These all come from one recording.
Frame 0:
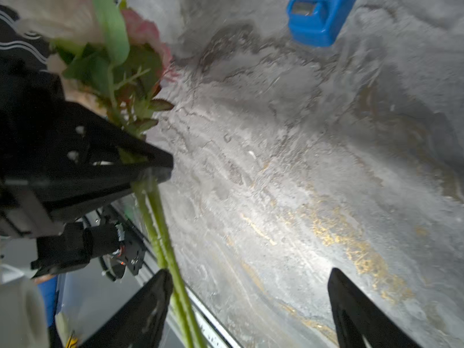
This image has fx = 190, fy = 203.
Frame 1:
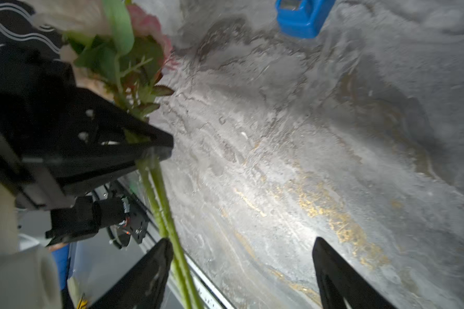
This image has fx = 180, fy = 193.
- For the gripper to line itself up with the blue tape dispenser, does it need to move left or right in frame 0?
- right
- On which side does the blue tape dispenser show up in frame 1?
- right
